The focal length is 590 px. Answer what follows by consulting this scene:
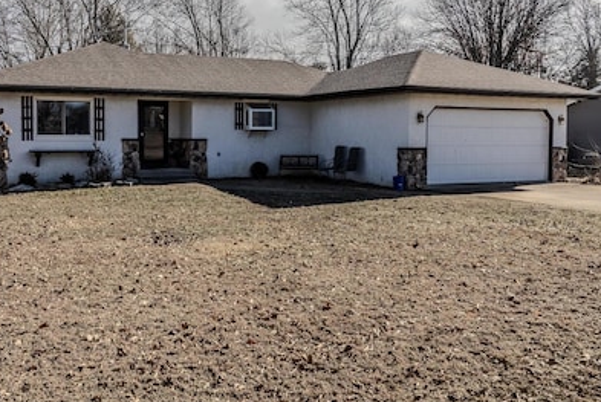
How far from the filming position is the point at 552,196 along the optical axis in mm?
13470

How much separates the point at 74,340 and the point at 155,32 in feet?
96.7

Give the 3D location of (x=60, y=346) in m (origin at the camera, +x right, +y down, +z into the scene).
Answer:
(-1.76, 1.06, 4.26)

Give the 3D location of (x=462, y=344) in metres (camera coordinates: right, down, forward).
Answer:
(1.16, 1.03, 4.50)

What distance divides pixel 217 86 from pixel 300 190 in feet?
14.4

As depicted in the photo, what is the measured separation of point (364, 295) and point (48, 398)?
3.01m

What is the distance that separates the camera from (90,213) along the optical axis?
10332 mm

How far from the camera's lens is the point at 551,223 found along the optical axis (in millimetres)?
9707

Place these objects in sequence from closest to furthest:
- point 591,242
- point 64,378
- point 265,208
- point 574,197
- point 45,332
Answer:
point 64,378 → point 45,332 → point 591,242 → point 265,208 → point 574,197

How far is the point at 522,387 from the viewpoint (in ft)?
12.6

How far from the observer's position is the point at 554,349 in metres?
4.46

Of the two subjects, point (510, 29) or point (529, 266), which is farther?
point (510, 29)

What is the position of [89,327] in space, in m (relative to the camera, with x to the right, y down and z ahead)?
(-1.68, 1.01, 4.65)

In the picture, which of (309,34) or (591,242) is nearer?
(591,242)

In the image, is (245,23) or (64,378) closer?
(64,378)

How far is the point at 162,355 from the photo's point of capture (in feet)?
13.7

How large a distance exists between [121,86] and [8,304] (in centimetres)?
1050

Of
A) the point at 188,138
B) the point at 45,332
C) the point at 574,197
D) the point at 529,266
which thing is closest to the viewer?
the point at 45,332

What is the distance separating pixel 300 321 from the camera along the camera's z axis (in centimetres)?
492

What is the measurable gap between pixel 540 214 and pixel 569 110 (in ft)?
55.7

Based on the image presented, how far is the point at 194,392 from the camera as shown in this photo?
365 centimetres

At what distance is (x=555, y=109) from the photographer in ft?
54.8

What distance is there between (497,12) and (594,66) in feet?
23.1
